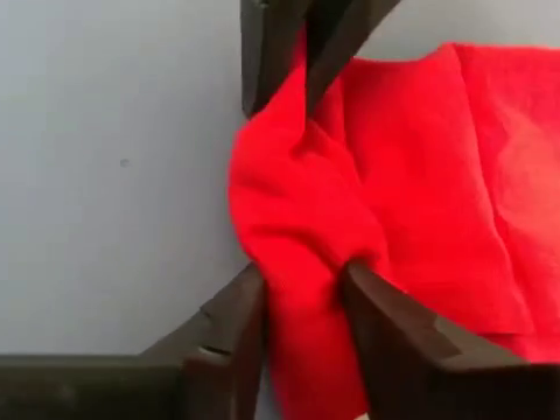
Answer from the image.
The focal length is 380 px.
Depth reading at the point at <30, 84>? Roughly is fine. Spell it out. ten centimetres
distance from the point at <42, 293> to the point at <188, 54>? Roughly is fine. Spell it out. seven centimetres
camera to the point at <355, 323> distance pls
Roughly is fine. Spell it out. nine centimetres
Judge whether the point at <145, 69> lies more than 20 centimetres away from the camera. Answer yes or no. no
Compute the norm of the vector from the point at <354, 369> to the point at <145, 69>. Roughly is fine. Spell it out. ten centimetres
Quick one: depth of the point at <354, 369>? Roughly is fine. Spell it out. nine centimetres
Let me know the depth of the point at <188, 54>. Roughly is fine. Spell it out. eleven centimetres
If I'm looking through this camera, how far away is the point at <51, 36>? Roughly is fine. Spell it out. ten centimetres
